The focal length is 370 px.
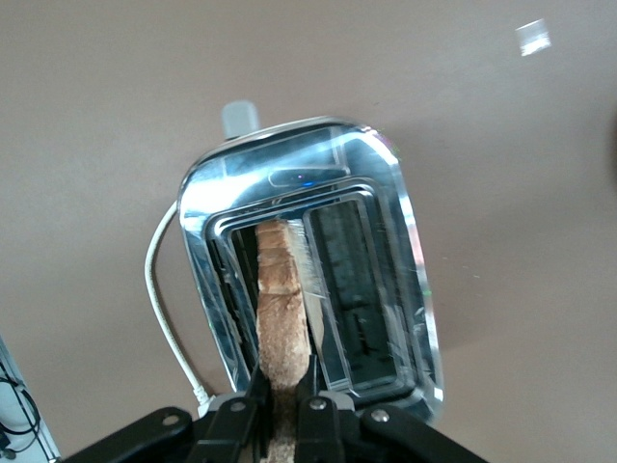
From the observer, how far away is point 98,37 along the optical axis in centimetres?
38.3

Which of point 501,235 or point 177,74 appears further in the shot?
point 501,235

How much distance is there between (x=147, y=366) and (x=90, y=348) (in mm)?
72

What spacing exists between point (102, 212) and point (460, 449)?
0.432m

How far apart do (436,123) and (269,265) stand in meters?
0.309

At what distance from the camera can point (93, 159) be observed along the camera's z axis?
408 millimetres

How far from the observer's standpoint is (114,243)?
16.80 inches

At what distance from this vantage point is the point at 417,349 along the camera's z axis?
262mm

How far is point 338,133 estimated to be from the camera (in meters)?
0.228

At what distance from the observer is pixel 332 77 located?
39.4 cm

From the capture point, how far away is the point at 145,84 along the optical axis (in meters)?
0.393

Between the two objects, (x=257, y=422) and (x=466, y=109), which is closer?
(x=257, y=422)

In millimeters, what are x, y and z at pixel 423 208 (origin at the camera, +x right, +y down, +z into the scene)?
(127, -30, 423)

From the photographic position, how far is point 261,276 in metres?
0.172

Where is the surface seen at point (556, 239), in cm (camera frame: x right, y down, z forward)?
(28.6, 0.5, 43.2)

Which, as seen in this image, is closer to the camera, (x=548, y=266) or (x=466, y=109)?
(x=466, y=109)

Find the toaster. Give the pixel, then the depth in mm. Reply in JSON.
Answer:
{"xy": [386, 193], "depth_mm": 237}

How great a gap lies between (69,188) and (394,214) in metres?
0.369
